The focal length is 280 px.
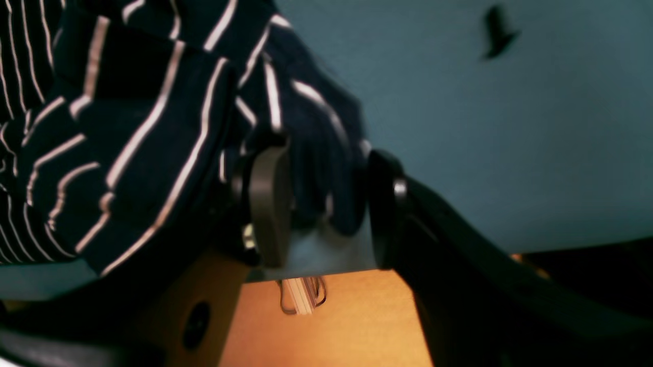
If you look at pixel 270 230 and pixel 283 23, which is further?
pixel 283 23

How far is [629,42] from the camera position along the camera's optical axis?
0.108 m

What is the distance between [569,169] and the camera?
0.124 meters

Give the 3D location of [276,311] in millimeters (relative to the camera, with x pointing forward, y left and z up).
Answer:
(1090, 198, -497)

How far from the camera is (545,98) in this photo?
0.393 ft

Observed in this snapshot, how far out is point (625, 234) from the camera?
124 mm

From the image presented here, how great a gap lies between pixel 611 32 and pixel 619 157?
2.01 inches

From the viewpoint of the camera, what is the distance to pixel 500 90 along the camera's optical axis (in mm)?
123

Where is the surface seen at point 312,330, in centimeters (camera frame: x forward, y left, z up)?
(105.5, 5.5, -55.3)

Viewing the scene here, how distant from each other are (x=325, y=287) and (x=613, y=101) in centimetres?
98.5

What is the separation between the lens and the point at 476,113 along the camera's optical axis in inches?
5.04

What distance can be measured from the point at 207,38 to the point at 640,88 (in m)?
0.186

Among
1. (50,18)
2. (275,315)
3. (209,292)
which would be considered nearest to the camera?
(209,292)

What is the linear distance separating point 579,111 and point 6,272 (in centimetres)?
42.7

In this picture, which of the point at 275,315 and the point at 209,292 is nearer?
the point at 209,292

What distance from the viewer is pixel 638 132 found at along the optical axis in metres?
0.114

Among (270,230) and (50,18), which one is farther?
(50,18)

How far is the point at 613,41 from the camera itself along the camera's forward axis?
0.109m

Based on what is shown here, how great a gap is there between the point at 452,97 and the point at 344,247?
0.096 m

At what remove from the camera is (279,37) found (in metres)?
0.130

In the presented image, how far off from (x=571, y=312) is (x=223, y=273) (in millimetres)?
76

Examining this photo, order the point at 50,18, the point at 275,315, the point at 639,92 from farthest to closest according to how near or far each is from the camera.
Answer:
the point at 275,315, the point at 50,18, the point at 639,92

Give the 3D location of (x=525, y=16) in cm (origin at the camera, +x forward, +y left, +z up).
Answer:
(11.4, -8.2, 6.9)
